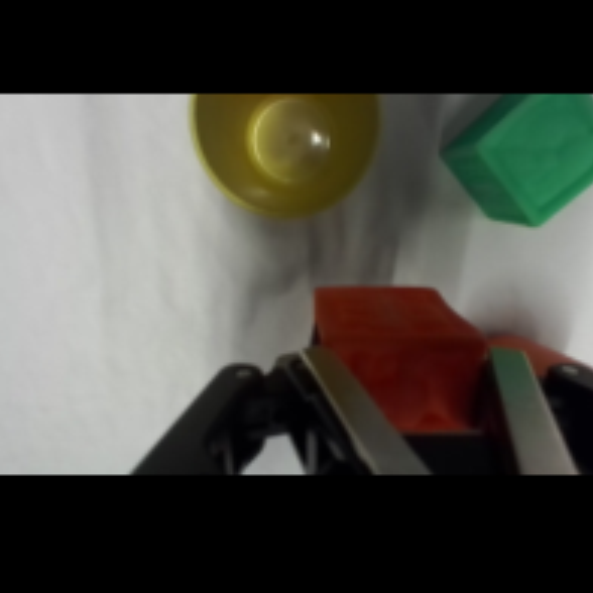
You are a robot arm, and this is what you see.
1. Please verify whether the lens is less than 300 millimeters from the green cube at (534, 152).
yep
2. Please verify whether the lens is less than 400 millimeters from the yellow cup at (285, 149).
yep
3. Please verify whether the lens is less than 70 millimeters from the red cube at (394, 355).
nope
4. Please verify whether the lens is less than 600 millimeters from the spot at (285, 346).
yep
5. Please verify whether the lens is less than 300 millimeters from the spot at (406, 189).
yep
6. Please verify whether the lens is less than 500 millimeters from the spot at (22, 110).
yep
